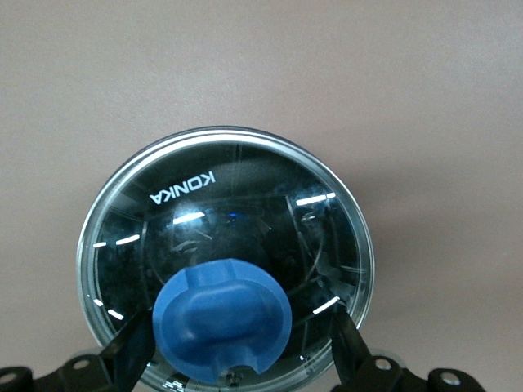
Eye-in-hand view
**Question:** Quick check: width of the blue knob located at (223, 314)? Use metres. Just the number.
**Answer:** 0.061

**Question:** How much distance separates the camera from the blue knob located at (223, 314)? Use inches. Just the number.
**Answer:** 5.2

